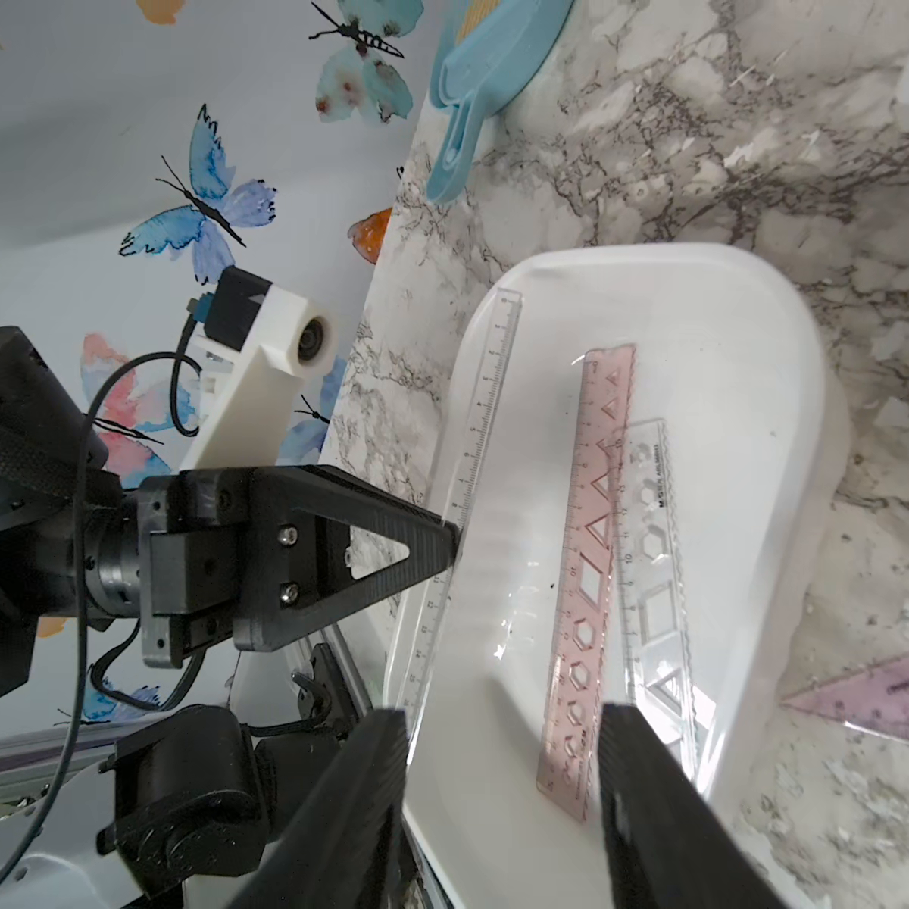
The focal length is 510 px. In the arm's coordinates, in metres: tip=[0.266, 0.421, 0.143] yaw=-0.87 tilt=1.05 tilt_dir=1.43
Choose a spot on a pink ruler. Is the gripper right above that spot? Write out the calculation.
Pink ruler: at (591, 567)
Going straight down, the gripper lands at: (783, 671)
Offset right in the image ≈ -0.080 m
Offset up in the image ≈ 0.036 m
Image right, in the arm's axes = (cos(yaw), sin(yaw)) = (cos(-0.87), sin(-0.87)) = (0.645, -0.764)
Image up, in the arm's axes = (-sin(yaw), cos(yaw)) = (0.764, 0.645)
Move = offset right × image right + offset up × image up = -0.080 × (0.645, -0.764) + 0.036 × (0.764, 0.645) = (-0.024, 0.084) m
Target = tip + move = (0.266, 0.421) + (-0.024, 0.084) = (0.242, 0.505) m
Distance to move = √((-0.024)² + 0.084²) = 0.087 m
Lined up (within 0.02 m)? 0.087 ≥ 0.02, so no
